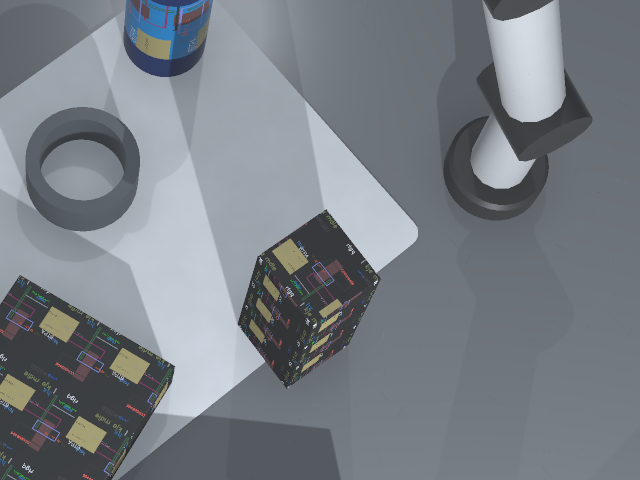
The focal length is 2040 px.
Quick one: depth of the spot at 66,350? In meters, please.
approx. 1.72 m
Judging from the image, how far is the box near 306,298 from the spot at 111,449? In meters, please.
approx. 0.22 m
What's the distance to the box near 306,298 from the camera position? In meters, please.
approx. 1.62 m
